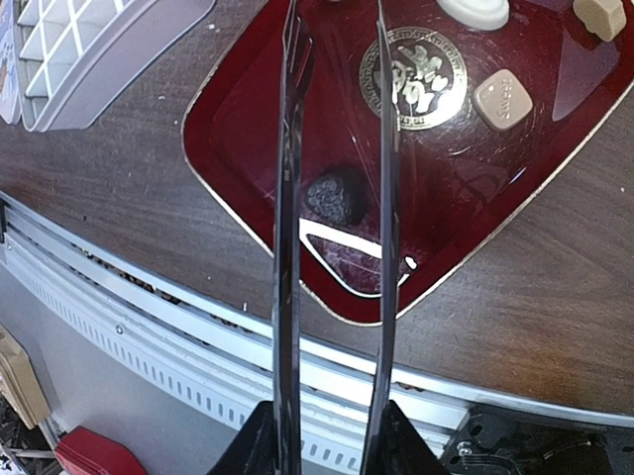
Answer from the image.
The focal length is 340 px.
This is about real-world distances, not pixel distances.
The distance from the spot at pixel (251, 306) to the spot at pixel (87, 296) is 20.4 cm.
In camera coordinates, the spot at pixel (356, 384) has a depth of 21.2 cm.
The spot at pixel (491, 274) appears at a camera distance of 16.8 cm.
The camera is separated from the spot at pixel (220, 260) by 22.1 cm.
